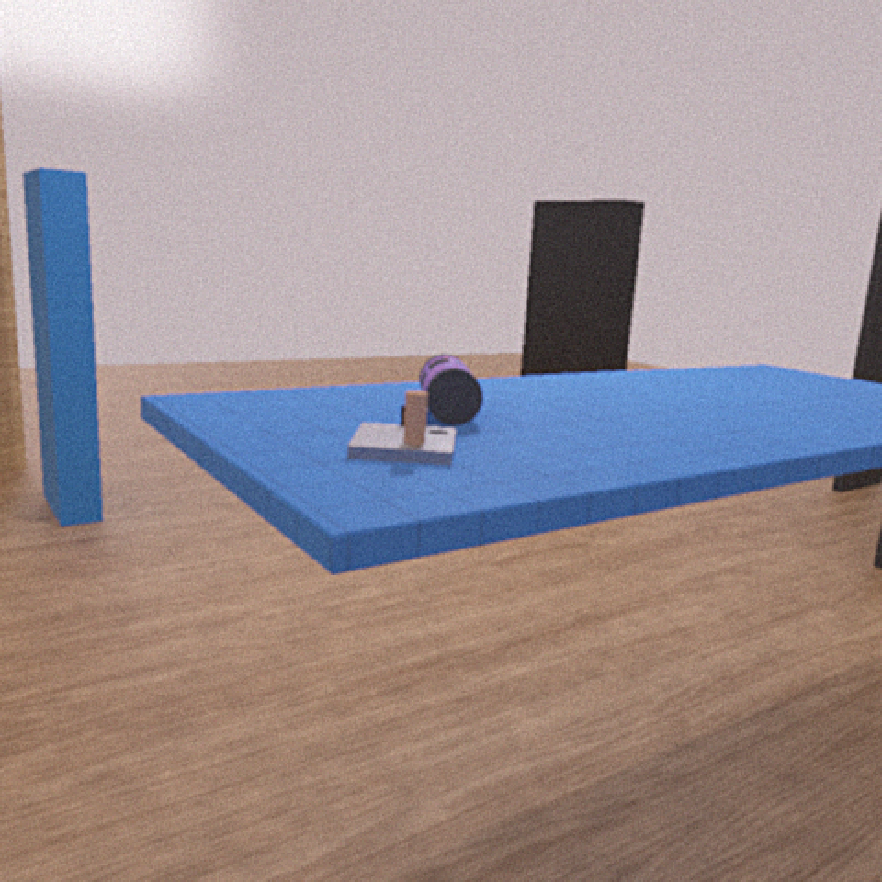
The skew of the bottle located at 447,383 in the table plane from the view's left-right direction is 85 degrees.
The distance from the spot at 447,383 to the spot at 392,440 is 0.15 meters.
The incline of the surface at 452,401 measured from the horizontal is 90 degrees.
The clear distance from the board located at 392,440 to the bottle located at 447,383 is 0.07 meters.
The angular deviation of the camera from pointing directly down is 76 degrees.
